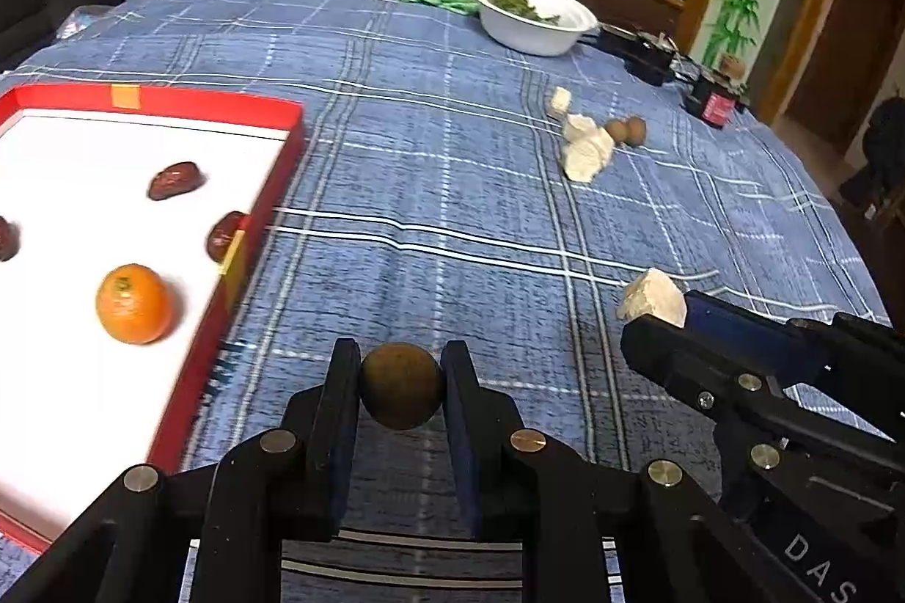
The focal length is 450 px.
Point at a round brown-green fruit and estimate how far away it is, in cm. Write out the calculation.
Pixel: (402, 383)
Endpoints: (401, 342), (401, 430)
Apparent size = 430 − 342 = 88 px
Real size ≈ 2.2 cm
Distance = focal length × real size ÷ apparent size = 450 × 2.2 ÷ 88 = 11.3 cm
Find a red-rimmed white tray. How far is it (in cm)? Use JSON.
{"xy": [80, 406], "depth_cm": 13.7}
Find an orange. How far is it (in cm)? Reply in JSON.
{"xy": [133, 303], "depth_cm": 14.9}
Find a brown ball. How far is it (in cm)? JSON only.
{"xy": [638, 128], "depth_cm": 33.2}
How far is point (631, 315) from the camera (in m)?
0.133
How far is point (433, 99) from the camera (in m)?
0.342
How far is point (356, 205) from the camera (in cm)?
24.4
